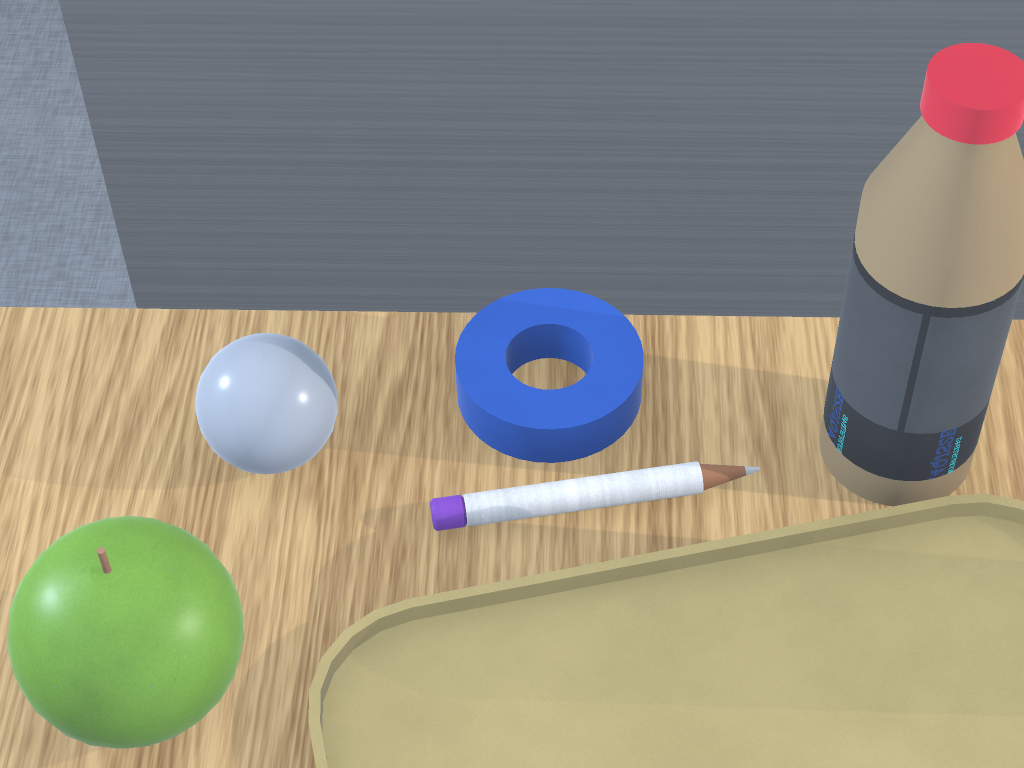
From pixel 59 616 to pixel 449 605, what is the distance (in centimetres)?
13.1

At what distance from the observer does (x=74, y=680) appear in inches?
21.03

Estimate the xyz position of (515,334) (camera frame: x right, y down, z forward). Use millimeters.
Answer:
(1, -18, 666)

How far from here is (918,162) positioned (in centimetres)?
53.9

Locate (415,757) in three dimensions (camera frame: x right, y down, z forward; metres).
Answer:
(-0.030, 0.118, 0.571)

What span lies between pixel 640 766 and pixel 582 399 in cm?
13.9

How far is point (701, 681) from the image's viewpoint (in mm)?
587

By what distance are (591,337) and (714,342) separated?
2.08 inches

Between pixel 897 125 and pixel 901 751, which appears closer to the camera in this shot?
pixel 901 751

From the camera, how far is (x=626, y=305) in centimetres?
113.8

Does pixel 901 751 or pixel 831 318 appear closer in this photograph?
pixel 901 751

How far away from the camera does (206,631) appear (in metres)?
0.546

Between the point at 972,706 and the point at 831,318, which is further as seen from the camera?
the point at 831,318

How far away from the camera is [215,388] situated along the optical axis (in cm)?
62.0

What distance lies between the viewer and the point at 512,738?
575mm

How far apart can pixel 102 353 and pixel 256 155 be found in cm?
38.3

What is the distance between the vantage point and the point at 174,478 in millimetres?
649
